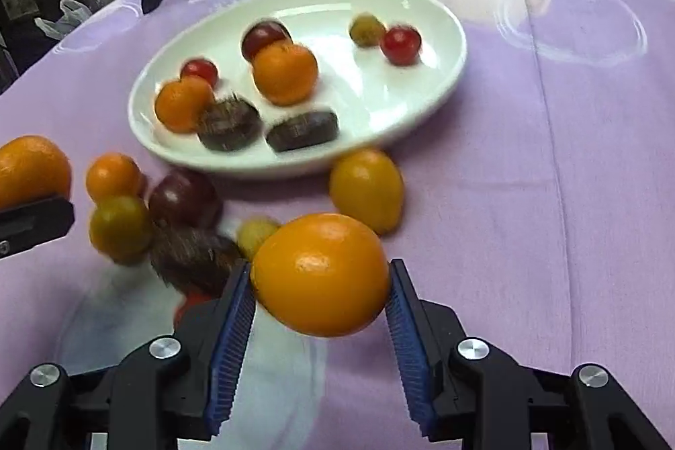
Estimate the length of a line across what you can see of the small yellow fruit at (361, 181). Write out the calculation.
True size ≈ 3.9 cm
Endpoints: (333, 166), (402, 205)
Size in the image = sqrt((402 - 333)^2 + (205 - 166)^2) = 79 px
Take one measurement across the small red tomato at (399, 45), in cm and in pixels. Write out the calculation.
True size ≈ 3.0 cm
Endpoints: (380, 45), (421, 45)
Size in the image = 421 - 380 = 41 px
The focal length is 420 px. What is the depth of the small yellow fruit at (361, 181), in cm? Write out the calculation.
Depth = focal length * true size / size in the image = 420 * 3.9 / 79 = 20.7 cm
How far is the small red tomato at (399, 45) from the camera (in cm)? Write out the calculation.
Depth = focal length * true size / size in the image = 420 * 3.0 / 41 = 30.7 cm
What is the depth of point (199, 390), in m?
0.067
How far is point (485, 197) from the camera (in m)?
0.212
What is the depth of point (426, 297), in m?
0.180
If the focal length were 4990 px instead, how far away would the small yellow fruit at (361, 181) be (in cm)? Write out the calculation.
Depth = focal length * true size / size in the image = 4990 * 3.9 / 79 = 246.3 cm
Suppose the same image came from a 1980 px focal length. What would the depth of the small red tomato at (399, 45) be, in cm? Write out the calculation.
Depth = focal length * true size / size in the image = 1980 * 3.0 / 41 = 144.9 cm
